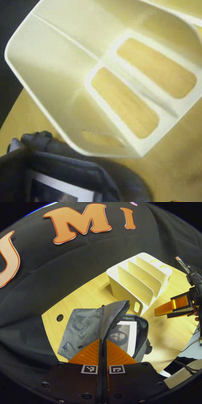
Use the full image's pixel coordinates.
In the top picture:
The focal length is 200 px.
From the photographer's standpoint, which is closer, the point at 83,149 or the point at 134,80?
the point at 83,149

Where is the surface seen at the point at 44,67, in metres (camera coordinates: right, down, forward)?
(-0.102, -0.070, 0.342)

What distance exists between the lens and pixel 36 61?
32.9 centimetres

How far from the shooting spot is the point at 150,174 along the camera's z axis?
0.848ft

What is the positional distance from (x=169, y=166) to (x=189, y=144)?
4.6 cm

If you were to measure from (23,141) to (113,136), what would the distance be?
0.839 feet

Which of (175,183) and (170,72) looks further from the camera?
(170,72)

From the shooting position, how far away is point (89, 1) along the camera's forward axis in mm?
298

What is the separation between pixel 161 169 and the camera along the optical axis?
25.1cm

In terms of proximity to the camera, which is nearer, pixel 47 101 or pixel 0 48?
pixel 47 101

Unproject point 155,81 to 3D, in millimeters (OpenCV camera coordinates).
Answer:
(86, -37, 302)

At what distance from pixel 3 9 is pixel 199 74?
46.4cm

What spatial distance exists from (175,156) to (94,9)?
300 millimetres

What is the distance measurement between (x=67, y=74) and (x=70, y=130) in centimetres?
18.8

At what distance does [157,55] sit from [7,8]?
386mm

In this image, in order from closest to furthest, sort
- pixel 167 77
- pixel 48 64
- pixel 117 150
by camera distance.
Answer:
pixel 117 150 < pixel 167 77 < pixel 48 64

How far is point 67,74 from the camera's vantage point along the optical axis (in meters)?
0.378

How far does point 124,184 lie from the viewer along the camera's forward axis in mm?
255

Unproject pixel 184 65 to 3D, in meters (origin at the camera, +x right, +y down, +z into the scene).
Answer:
(0.125, -0.065, 0.276)

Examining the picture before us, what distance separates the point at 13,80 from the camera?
0.606 m

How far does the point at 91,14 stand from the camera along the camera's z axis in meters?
0.319

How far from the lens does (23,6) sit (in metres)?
0.425

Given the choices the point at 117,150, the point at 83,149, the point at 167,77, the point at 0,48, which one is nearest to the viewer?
the point at 83,149
